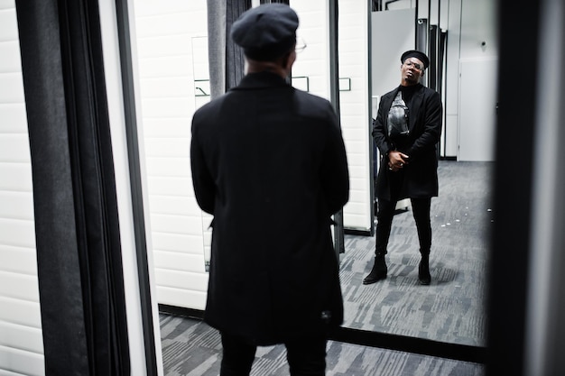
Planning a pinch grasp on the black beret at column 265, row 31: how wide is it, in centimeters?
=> 24.0 centimeters
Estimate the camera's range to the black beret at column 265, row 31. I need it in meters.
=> 2.595 meters
